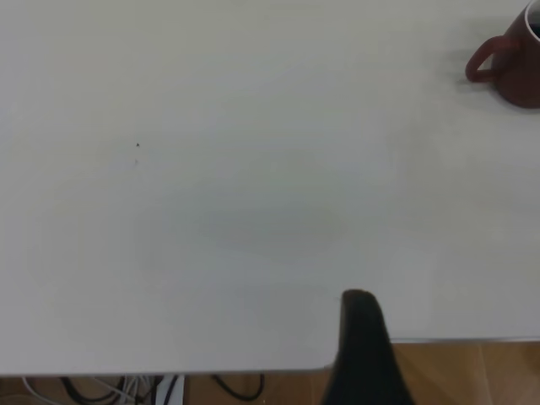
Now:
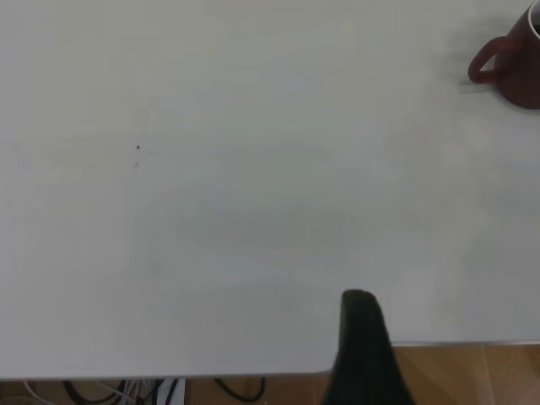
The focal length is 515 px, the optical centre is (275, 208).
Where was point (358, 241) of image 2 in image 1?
[356, 239]
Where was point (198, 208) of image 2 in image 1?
[198, 206]
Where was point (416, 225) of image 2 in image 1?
[414, 223]
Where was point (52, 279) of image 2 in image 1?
[52, 277]
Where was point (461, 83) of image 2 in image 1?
[459, 82]
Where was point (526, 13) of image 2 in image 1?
[522, 13]
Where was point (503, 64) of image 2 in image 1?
[500, 64]
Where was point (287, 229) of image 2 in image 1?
[286, 227]
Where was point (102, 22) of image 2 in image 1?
[102, 21]
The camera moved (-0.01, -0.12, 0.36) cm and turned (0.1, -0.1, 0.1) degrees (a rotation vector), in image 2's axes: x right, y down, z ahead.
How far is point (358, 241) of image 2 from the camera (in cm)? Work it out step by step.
In image 1: (356, 239)
Lens distortion: small
With the camera's turn undone = (356, 239) rotated by (-0.1, 0.1, -0.1) degrees = (357, 240)
Shift in x = 357 - 358 = -1 px, too small to triangulate
Estimated depth: about 49.8 cm
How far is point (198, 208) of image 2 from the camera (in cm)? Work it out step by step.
In image 1: (198, 206)
Lens distortion: small
With the camera's turn undone = (198, 206) rotated by (-0.1, 0.1, -0.1) degrees = (199, 207)
Shift in x = 199 - 198 = 1 px, too small to triangulate
Estimated depth: about 51.5 cm
